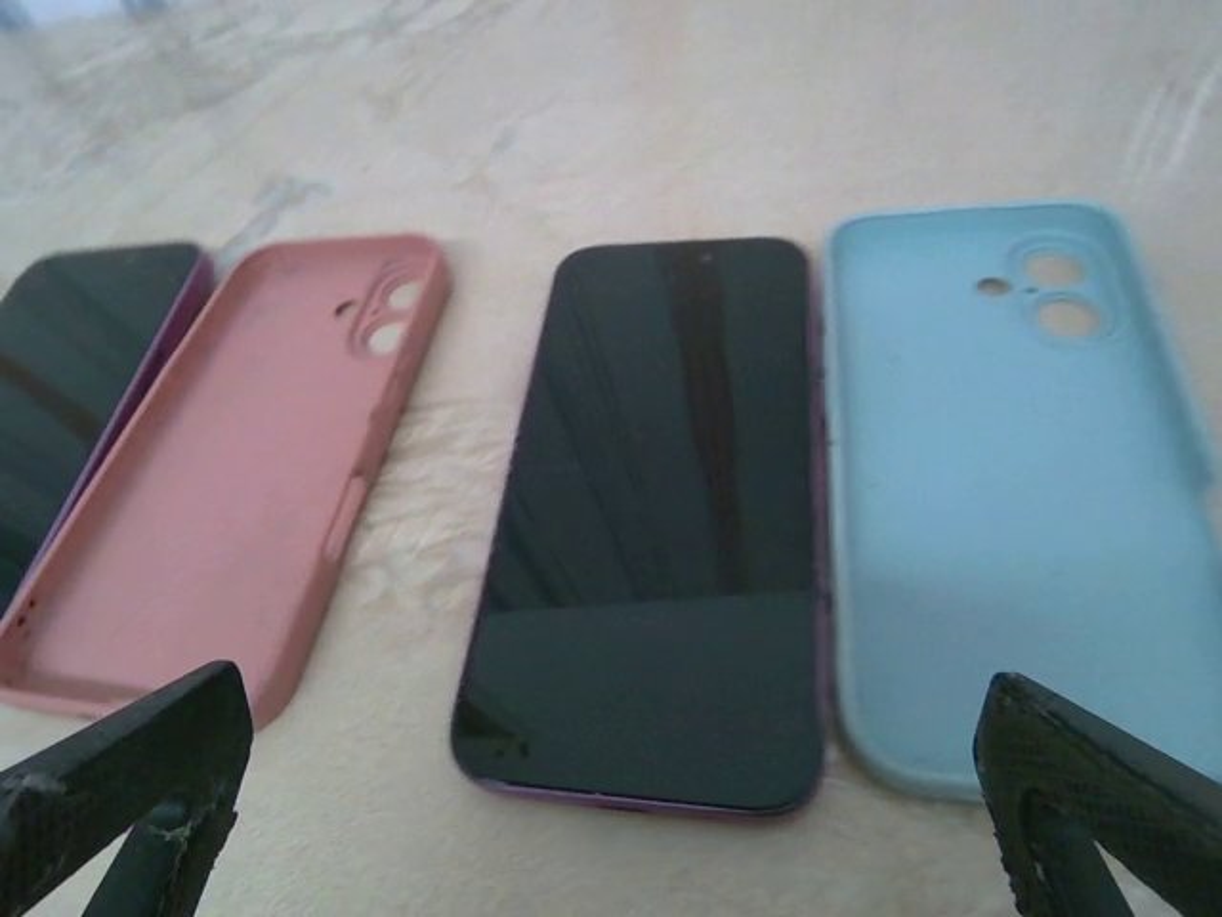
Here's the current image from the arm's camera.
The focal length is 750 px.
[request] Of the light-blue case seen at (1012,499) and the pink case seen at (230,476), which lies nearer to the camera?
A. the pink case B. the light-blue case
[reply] B
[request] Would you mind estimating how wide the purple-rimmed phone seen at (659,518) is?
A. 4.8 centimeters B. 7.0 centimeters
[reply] B
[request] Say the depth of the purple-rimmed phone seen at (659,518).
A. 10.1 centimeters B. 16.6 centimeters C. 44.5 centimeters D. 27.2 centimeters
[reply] B
